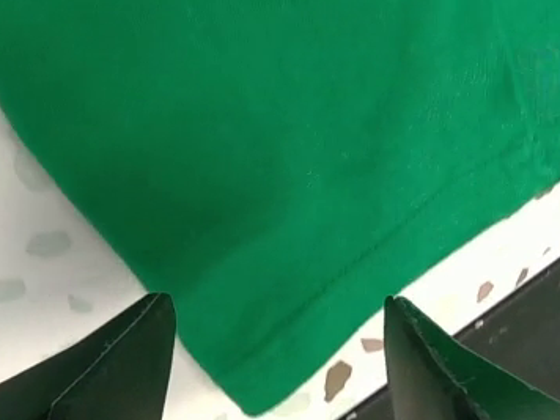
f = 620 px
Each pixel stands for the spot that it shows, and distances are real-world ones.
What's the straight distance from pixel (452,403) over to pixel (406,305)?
About 5.0 cm.
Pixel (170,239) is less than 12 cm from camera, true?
No.
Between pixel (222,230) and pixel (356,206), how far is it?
About 4.2 cm.
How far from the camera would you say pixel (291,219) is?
About 18.1 cm.
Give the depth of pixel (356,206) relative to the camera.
About 18.7 cm.
